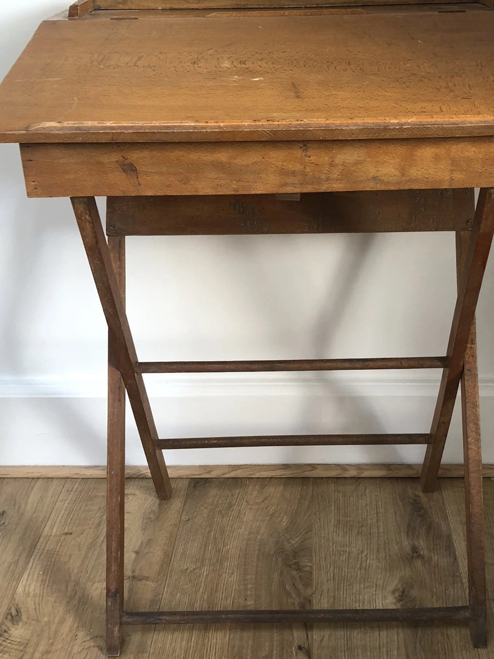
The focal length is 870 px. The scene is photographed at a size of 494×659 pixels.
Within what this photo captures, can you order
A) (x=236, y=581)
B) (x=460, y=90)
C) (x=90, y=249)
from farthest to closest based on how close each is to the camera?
(x=236, y=581)
(x=90, y=249)
(x=460, y=90)

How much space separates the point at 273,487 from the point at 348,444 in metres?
0.28

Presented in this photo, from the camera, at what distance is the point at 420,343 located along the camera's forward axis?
6.56ft

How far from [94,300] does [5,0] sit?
658mm

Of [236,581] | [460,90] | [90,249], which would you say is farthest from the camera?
[236,581]

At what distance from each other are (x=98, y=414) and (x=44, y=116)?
3.45 ft

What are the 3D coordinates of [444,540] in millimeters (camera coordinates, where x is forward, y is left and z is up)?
(1874, -426, -453)

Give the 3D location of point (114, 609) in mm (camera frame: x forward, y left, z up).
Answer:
(1648, 243, -514)

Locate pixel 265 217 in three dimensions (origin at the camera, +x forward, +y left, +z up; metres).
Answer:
(1.65, -0.04, 0.21)

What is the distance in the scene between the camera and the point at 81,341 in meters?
2.06

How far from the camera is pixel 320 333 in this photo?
1998 mm

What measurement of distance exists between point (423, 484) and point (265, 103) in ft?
3.72

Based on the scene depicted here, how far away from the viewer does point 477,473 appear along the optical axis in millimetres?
1603

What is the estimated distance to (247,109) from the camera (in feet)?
3.85

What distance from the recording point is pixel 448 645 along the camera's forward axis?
1638 mm

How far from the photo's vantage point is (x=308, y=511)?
78.3 inches

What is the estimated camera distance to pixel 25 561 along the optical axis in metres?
1.90

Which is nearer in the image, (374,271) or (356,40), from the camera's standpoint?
(356,40)

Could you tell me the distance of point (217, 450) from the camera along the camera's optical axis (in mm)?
2107

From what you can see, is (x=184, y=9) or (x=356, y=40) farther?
(x=184, y=9)

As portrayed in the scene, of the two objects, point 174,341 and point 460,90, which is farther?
point 174,341

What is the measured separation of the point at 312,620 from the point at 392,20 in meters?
1.08

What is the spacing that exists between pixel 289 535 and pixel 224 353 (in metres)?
0.44
